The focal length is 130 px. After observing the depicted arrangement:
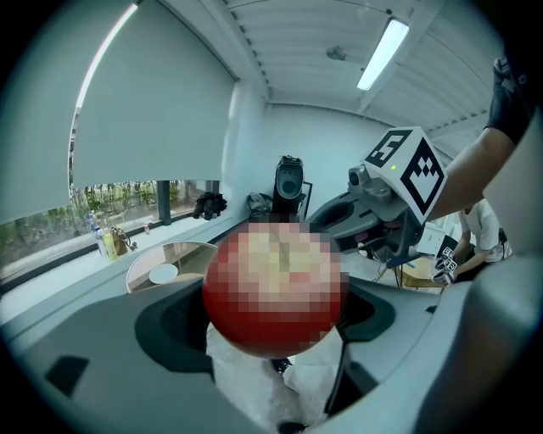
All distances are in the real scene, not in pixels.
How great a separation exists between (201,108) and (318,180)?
259.0 cm

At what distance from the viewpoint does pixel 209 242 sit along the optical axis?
1711 mm

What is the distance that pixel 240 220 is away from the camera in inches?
103.93

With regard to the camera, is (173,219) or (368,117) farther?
(368,117)

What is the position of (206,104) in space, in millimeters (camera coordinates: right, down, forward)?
(-857, -1462, 1251)

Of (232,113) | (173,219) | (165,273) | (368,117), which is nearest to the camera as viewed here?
(165,273)

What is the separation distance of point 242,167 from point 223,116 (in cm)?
92.5

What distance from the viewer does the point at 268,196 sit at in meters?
2.94

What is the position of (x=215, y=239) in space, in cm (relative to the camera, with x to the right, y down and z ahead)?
(-87.1, 35.7, 184.7)

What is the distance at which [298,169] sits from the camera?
166.6 cm

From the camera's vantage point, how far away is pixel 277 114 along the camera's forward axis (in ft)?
8.59

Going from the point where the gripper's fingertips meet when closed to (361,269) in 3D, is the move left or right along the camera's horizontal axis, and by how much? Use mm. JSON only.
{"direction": "right", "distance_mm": 1408}

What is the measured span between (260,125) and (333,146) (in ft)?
5.73

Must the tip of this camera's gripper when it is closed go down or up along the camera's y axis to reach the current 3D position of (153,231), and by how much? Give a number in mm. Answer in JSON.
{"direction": "down", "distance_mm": 109}

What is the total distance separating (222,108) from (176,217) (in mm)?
1736

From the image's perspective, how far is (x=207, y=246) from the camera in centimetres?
95.7

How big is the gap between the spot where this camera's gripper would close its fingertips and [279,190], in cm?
161.2

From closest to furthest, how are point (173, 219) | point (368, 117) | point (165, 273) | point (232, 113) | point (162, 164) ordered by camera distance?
1. point (165, 273)
2. point (162, 164)
3. point (173, 219)
4. point (232, 113)
5. point (368, 117)

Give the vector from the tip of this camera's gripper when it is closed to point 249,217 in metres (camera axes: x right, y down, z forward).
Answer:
(-0.559, -0.023, 3.021)

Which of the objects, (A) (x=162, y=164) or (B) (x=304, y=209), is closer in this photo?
(A) (x=162, y=164)

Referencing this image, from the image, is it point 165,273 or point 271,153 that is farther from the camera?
point 271,153

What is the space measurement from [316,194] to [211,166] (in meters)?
2.25

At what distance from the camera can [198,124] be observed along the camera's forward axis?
4.170ft

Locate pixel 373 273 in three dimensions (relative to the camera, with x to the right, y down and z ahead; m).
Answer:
(1.610, 0.910, 1.624)

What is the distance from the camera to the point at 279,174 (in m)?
1.71

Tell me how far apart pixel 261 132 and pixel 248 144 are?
2.620ft

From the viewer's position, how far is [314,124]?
2.52m
